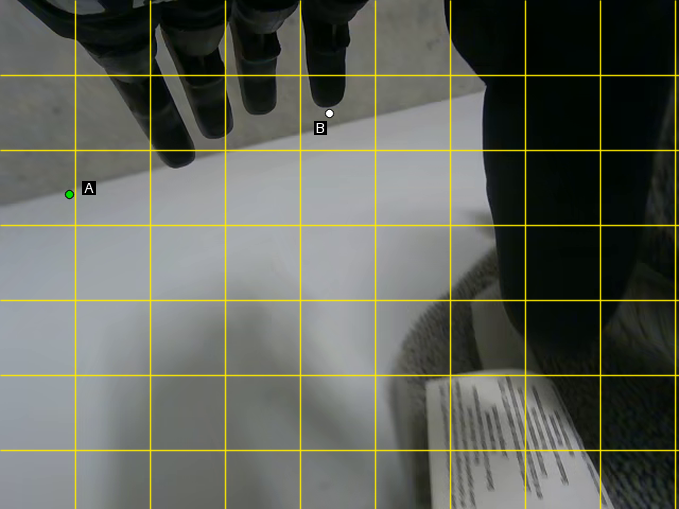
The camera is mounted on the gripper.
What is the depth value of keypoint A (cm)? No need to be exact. 55 cm.
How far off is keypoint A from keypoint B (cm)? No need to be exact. 42 cm.
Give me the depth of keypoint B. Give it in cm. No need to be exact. 72 cm.
